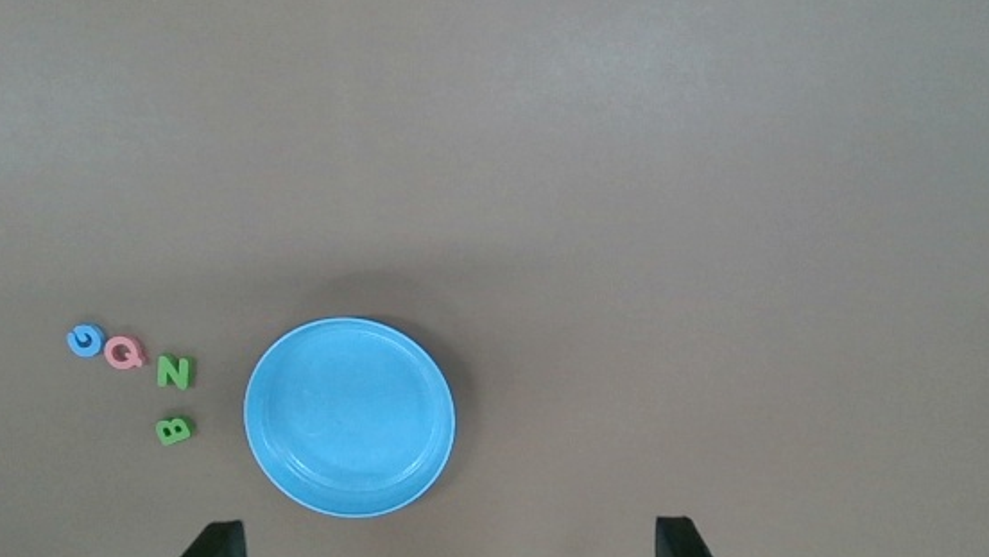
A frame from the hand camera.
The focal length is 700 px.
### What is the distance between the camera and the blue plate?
It's roughly 26.3 inches from the lens.

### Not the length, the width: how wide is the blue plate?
About 7.7 inches across.

